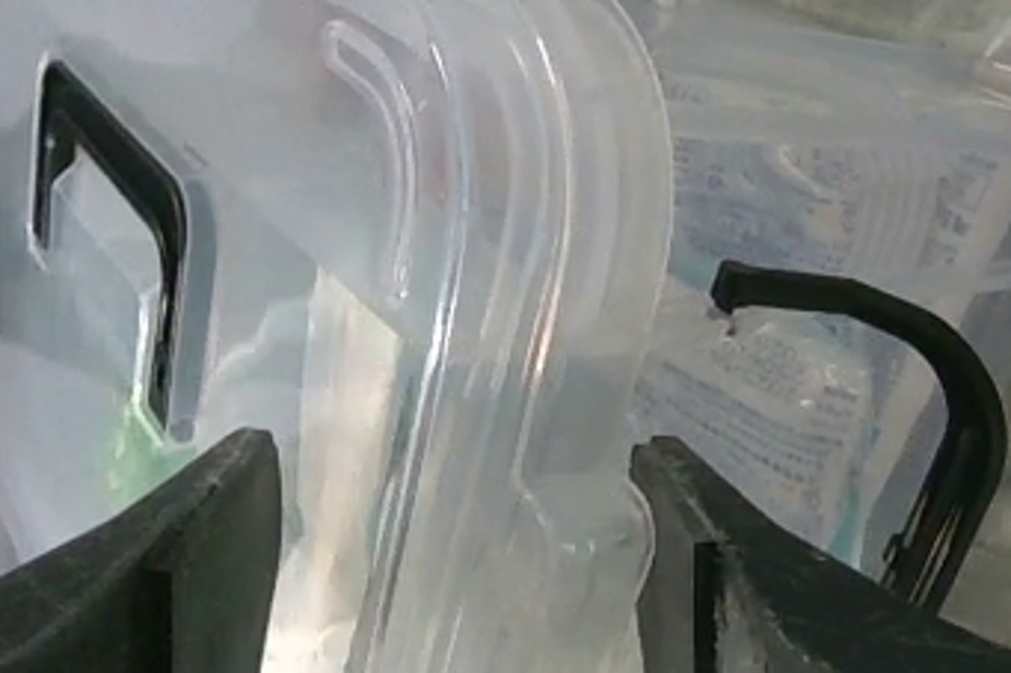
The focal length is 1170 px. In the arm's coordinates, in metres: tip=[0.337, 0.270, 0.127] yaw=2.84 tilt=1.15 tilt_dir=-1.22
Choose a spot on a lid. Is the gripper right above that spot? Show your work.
Lid: at (318, 152)
Where the gripper would land: (478, 440)
Offset right in the picture: about -0.010 m
Offset up in the picture: about 0.036 m
Picture right, in the arm's axes = (cos(yaw), sin(yaw)) = (cos(2.84), sin(2.84)) = (-0.955, 0.297)
Picture up, in the arm's axes = (-sin(yaw), cos(yaw)) = (-0.297, -0.955)
Move = offset right * picture right + offset up * picture up = -0.010 * (-0.955, 0.297) + 0.036 * (-0.297, -0.955) = (-0.001, -0.037) m
Target = tip + move = (0.337, 0.270) + (-0.001, -0.037) = (0.336, 0.233) m
Distance to move = sqrt((-0.001)^2 + (-0.037)^2) = 0.037 m
Lined up (within 0.02 m)? 0.037 >= 0.02, so no
